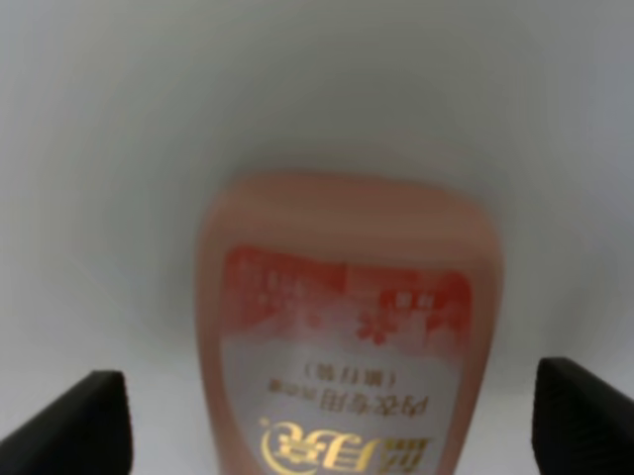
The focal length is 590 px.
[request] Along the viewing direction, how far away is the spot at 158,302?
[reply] Approximately 148 mm.
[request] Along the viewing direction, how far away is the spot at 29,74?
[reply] Approximately 133 mm.
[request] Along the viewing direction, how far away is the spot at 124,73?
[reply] Approximately 131 mm.
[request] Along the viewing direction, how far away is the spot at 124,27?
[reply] Approximately 127 mm.
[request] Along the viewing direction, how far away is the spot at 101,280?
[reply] Approximately 149 mm.
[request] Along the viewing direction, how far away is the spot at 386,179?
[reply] Approximately 129 mm.
